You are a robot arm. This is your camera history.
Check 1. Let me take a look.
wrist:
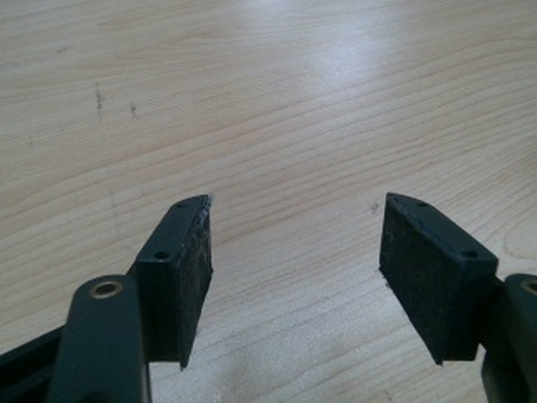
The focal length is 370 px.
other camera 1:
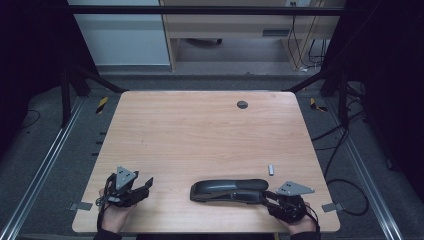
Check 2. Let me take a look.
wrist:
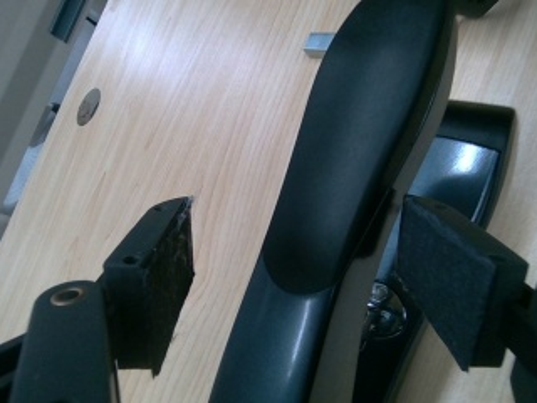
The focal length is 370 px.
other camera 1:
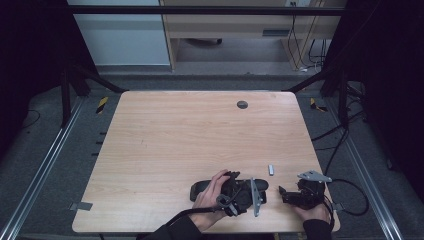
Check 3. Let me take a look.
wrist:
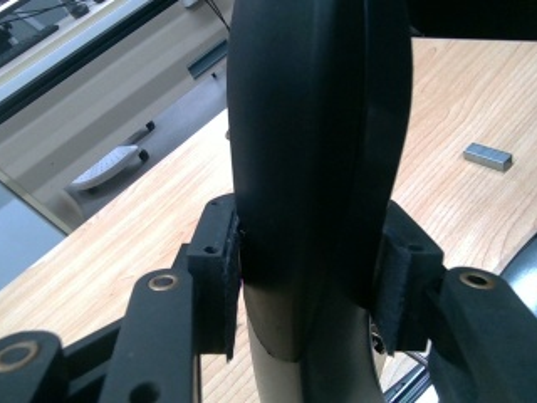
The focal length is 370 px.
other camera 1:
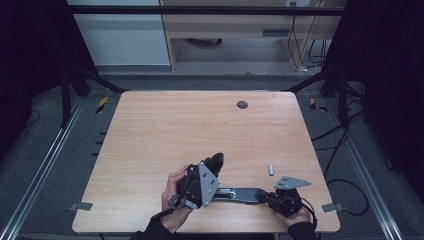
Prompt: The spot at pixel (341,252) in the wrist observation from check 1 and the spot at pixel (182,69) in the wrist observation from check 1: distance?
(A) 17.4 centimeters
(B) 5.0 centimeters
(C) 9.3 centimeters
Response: (A) 17.4 centimeters

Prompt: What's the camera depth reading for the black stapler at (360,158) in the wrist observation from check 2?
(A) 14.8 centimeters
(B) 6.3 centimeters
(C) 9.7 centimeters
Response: (C) 9.7 centimeters

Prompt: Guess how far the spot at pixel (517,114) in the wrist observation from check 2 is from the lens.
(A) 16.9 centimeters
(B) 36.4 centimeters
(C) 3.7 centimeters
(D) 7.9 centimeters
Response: (A) 16.9 centimeters

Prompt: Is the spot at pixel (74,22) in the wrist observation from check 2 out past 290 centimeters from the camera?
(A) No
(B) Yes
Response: (A) No

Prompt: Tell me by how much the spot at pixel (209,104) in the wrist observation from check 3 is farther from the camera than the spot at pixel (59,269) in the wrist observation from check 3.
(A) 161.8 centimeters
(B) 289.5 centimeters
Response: (A) 161.8 centimeters

